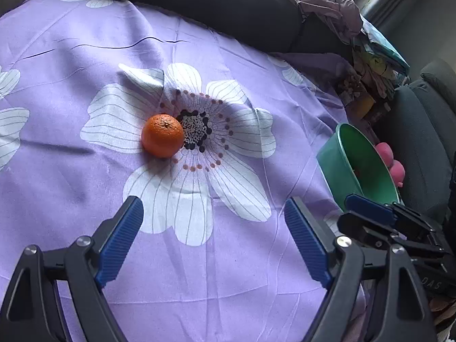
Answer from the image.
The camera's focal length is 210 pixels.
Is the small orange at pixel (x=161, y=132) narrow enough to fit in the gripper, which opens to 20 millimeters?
no
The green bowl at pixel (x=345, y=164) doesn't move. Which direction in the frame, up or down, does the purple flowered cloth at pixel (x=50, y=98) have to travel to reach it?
down
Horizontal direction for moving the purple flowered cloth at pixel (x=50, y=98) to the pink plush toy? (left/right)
right
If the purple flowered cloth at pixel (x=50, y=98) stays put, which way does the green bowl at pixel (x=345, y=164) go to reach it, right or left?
left
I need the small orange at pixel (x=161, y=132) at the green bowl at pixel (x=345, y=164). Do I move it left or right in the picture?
right
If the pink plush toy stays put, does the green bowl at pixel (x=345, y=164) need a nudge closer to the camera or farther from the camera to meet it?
farther
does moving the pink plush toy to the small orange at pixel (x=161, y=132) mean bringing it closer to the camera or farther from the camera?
closer
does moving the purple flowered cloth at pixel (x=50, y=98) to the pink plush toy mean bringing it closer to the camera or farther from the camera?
farther
